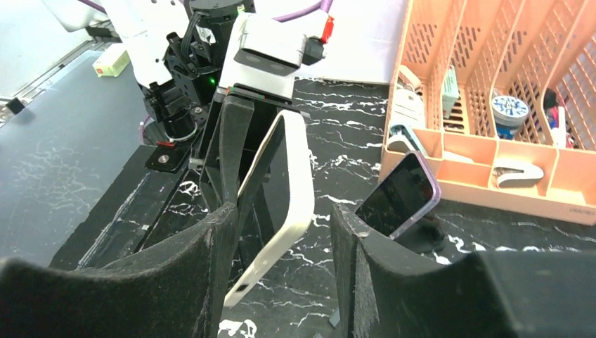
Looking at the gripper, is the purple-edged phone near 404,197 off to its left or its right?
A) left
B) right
B)
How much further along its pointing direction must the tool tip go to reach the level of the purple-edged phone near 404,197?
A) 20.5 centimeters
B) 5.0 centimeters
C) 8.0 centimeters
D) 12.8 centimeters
D)
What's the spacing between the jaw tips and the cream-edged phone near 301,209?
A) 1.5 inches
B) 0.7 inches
B)
